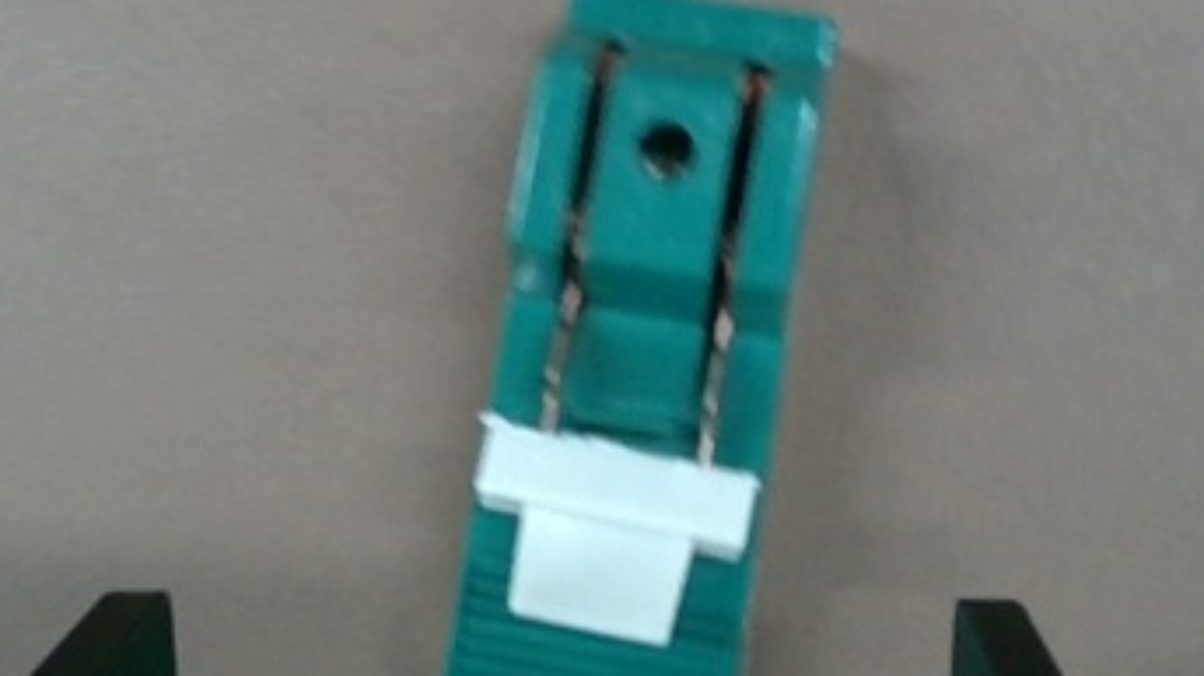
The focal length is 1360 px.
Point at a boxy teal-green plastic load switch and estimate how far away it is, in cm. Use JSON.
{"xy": [673, 131], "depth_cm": 19.6}
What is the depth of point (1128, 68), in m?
0.24
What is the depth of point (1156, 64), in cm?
23.8
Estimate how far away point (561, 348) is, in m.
0.20
